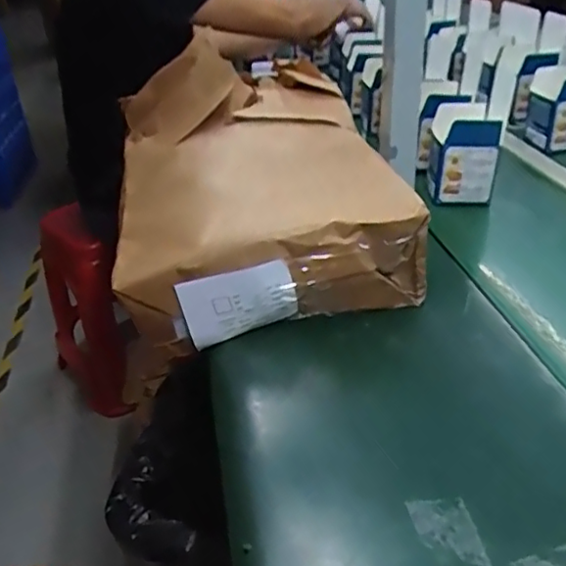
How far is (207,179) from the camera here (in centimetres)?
67.4

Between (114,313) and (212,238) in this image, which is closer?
(212,238)

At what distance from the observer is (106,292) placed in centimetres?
155.7

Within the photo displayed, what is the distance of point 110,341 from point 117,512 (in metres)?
0.999

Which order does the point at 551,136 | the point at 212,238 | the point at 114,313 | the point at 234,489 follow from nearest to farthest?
the point at 234,489
the point at 212,238
the point at 551,136
the point at 114,313

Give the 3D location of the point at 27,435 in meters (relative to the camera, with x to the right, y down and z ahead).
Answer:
(-0.575, 0.343, 1.350)

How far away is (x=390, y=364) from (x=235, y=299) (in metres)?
0.170

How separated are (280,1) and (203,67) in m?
0.298

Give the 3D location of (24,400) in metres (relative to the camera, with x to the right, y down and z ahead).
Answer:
(-0.606, 0.277, 1.407)

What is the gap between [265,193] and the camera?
0.618 m

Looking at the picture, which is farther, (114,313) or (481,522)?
(114,313)

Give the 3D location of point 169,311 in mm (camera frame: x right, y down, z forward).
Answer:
(-116, 30, 612)

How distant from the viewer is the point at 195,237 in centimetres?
59.3

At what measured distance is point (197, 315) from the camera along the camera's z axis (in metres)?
0.596

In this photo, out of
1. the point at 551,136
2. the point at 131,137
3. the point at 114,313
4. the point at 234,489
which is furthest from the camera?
the point at 114,313

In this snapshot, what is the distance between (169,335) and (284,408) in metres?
0.155

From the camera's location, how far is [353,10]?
1.281 metres

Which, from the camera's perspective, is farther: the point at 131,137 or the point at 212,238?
the point at 131,137

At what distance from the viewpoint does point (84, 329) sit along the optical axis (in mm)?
1643

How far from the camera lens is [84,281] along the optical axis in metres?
1.469

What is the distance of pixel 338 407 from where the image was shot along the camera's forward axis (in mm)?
584

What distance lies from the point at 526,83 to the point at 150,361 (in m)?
0.893

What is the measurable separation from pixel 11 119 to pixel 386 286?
185.4 cm
